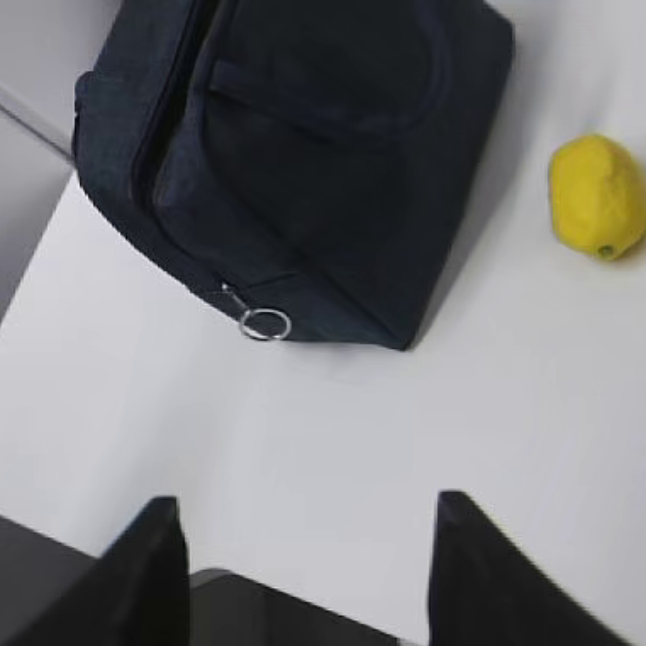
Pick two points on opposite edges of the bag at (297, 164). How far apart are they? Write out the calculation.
Physical size ≈ 22.6 cm
Opposite edges: (74, 149), (472, 177)
Apparent size = sqrt((472 - 74)^2 + (177 - 149)^2) = 399 px
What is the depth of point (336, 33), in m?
0.402
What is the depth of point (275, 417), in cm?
53.5
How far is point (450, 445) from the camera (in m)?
0.437
